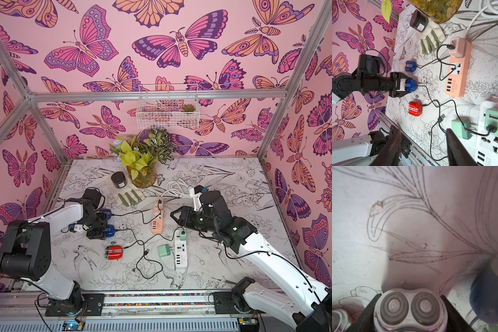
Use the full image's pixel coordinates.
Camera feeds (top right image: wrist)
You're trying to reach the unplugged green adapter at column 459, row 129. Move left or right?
Right
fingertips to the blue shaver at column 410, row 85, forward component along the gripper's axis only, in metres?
Roughly 0.314 metres
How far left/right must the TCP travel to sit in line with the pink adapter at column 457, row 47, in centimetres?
8.3 centimetres right
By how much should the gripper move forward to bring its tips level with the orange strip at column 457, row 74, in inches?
Roughly 7.5 inches
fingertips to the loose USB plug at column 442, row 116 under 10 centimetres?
No
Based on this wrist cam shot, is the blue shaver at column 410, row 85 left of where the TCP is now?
Yes
